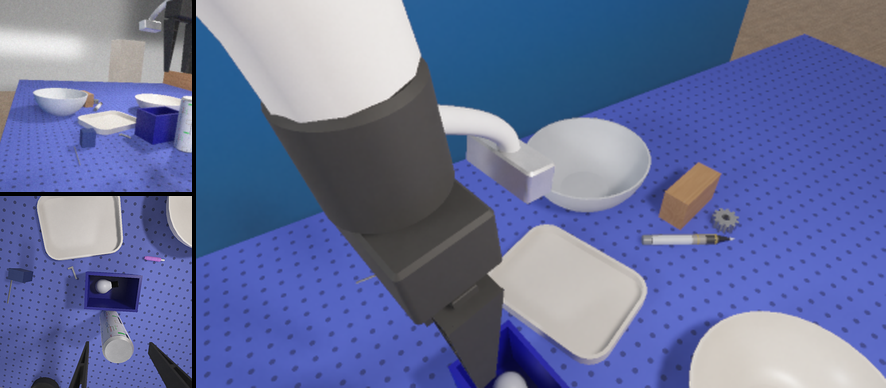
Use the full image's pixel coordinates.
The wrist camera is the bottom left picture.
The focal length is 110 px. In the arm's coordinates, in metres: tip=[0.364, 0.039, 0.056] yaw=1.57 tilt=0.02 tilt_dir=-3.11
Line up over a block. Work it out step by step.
Block: pixel (20, 275)
Going straight down, the gripper lands at: (107, 309)
Offset right in the image ≈ -0.196 m
Offset up in the image ≈ 0.063 m
Image right, in the arm's axes = (cos(yaw), sin(yaw)) = (cos(1.57), sin(1.57)) = (0.001, 1.000)
Image up, in the arm's axes = (-sin(yaw), cos(yaw)) = (-1.000, 0.001)
Move = offset right × image right + offset up × image up = -0.196 × (0.001, 1.000) + 0.063 × (-1.000, 0.001) = (-0.063, -0.196) m
New position = tip + move = (0.364, 0.039) + (-0.063, -0.196) = (0.301, -0.157) m
Distance to move = √((-0.063)² + (-0.196)²) = 0.206 m
Already lined up (within 0.02 m)? 0.206 ≥ 0.02, so no
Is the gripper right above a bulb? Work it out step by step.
Bulb: pixel (105, 285)
Going straight down, the gripper lands at: (107, 309)
Offset right in the image ≈ -0.002 m
Offset up in the image ≈ 0.042 m
Image right, in the arm's axes = (cos(yaw), sin(yaw)) = (cos(1.57), sin(1.57)) = (0.001, 1.000)
Image up, in the arm's axes = (-sin(yaw), cos(yaw)) = (-1.000, 0.001)
Move = offset right × image right + offset up × image up = -0.002 × (0.001, 1.000) + 0.042 × (-1.000, 0.001) = (-0.042, -0.002) m
New position = tip + move = (0.364, 0.039) + (-0.042, -0.002) = (0.322, 0.037) m
Distance to move = √((-0.042)² + (-0.002)²) = 0.042 m
Lined up (within 0.02 m)? 0.042 ≥ 0.02, so no
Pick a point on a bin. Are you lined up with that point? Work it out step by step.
Bin: pixel (115, 296)
Going straight down, the gripper lands at: (107, 309)
Offset right in the image ≈ 0.029 m
Offset up in the image ≈ 0.009 m
Image right, in the arm's axes = (cos(yaw), sin(yaw)) = (cos(1.57), sin(1.57)) = (0.001, 1.000)
Image up, in the arm's axes = (-sin(yaw), cos(yaw)) = (-1.000, 0.001)
Move = offset right × image right + offset up × image up = 0.029 × (0.001, 1.000) + 0.009 × (-1.000, 0.001) = (-0.009, 0.029) m
New position = tip + move = (0.364, 0.039) + (-0.009, 0.029) = (0.355, 0.068) m
Distance to move = √((-0.009)² + 0.029²) = 0.030 m
Lined up (within 0.02 m)? 0.030 ≥ 0.02, so no
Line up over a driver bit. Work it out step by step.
Driver bit: pixel (9, 291)
Going straight down, the gripper lands at: (107, 309)
Offset right in the image ≈ -0.255 m
Offset up in the image ≈ 0.017 m
Image right, in the arm's axes = (cos(yaw), sin(yaw)) = (cos(1.57), sin(1.57)) = (0.001, 1.000)
Image up, in the arm's axes = (-sin(yaw), cos(yaw)) = (-1.000, 0.001)
Move = offset right × image right + offset up × image up = -0.255 × (0.001, 1.000) + 0.017 × (-1.000, 0.001) = (-0.017, -0.255) m
New position = tip + move = (0.364, 0.039) + (-0.017, -0.255) = (0.347, -0.216) m
Distance to move = √((-0.017)² + (-0.255)²) = 0.256 m
Already lined up (within 0.02 m)? 0.256 ≥ 0.02, so no
